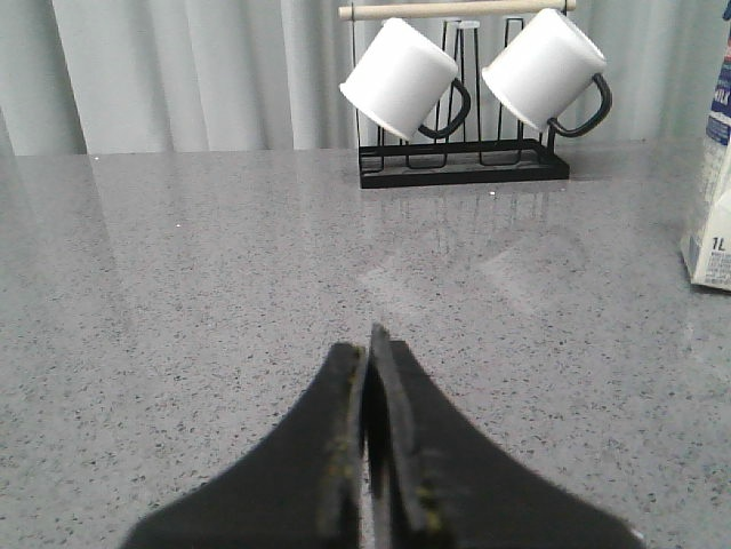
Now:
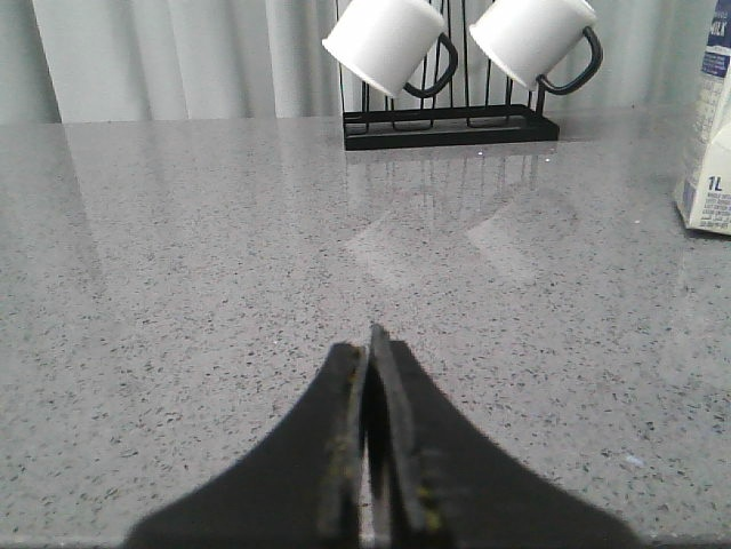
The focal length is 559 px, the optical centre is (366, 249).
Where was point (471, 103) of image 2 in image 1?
[483, 137]
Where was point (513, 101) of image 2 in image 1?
[525, 136]
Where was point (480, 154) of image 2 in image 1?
[492, 194]
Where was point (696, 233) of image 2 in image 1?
[700, 289]
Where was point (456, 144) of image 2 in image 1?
[468, 182]
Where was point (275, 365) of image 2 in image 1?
hidden
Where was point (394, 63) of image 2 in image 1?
[409, 109]
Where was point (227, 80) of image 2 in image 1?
[247, 113]
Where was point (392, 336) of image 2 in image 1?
hidden
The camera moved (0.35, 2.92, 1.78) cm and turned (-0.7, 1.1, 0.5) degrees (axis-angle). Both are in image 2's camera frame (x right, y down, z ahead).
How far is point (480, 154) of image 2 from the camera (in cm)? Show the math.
In image 1: (492, 194)
Lens distortion: small
Corrected for the turn = (492, 194) rotated by (0.7, -1.1, -0.5) degrees = (480, 186)
Parallax in y = 186 - 154 = 32 px
Pixels from centre = 186 - 249 = -63 px
Depth = (focal length · move down - pixels from centre · move ahead) / parallax = (559 · 2.92 - (-63) · 1.78) / 32 = (1632.28 - (-112.14)) / 32 = 1744.42 / 32 = 54.5 cm
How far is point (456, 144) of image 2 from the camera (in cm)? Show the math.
In image 1: (468, 182)
Lens distortion: small
Corrected for the turn = (468, 182) rotated by (0.7, -1.1, -0.5) degrees = (456, 174)
Parallax in y = 174 - 144 = 30 px
Pixels from centre = 174 - 249 = -75 px
Depth = (focal length · move down - pixels from centre · move ahead) / parallax = (559 · 2.92 - (-75) · 1.78) / 30 = (1632.28 - (-133.5)) / 30 = 1765.78 / 30 = 58.9 cm
